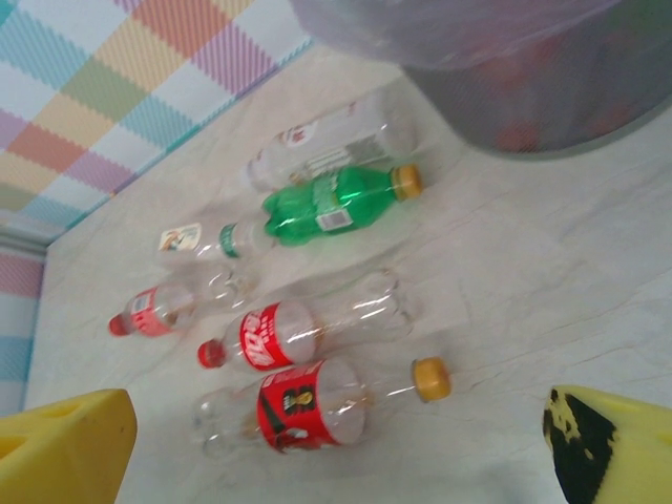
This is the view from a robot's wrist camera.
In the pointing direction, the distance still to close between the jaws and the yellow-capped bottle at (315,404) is 16.4 cm.
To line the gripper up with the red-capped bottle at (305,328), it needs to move 2.6 cm to the left.
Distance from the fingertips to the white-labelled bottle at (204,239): 41.6 cm.
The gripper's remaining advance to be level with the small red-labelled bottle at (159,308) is 33.9 cm.
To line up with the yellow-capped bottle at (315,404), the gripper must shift left.
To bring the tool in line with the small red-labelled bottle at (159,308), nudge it left.
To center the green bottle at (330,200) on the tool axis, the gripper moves 0.4 cm to the left and 5.1 cm down.
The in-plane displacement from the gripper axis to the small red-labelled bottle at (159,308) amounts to 20.7 cm to the left and 20.1 cm down.
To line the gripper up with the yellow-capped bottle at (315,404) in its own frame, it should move 1.4 cm to the left and 17.1 cm down.
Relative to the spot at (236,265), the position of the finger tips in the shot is lower.
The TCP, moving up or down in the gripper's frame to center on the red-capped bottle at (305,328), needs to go 14.8 cm down.
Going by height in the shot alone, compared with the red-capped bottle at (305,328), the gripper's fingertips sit lower.
